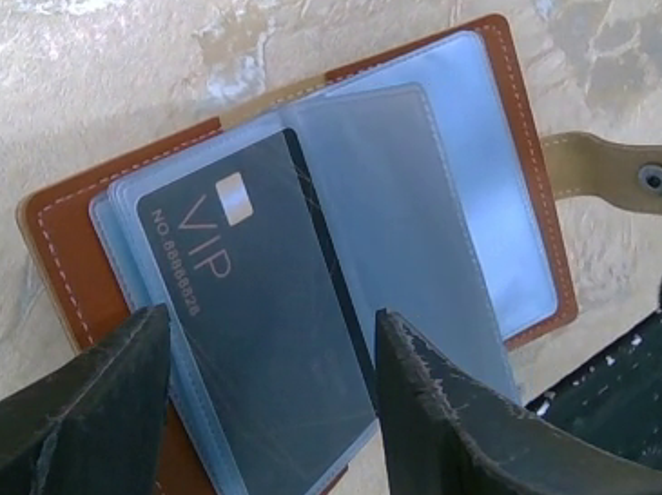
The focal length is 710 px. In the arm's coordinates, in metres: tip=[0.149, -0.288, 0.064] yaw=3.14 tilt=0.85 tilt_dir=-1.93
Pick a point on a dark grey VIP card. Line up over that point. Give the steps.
Dark grey VIP card: pixel (238, 238)
Spot straight below the gripper: (244, 307)
Offset right in the image ~ 0.000 m
Offset up in the image ~ 0.016 m
Image right, in the arm's axes = (cos(yaw), sin(yaw)) = (cos(3.14), sin(3.14)) = (-1.000, 0.002)
Image up, in the arm's axes = (-sin(yaw), cos(yaw)) = (-0.002, -1.000)
Move = offset right * image right + offset up * image up = 0.000 * (-1.000, 0.002) + 0.016 * (-0.002, -1.000) = (0.000, -0.016) m
Target = tip + move = (0.149, -0.288) + (0.000, -0.016) = (0.149, -0.304) m
Length of the move = sqrt(0.000**2 + (-0.016)**2) = 0.016 m
Lined up before the move (within 0.02 m)? 0.016 < 0.02, so yes
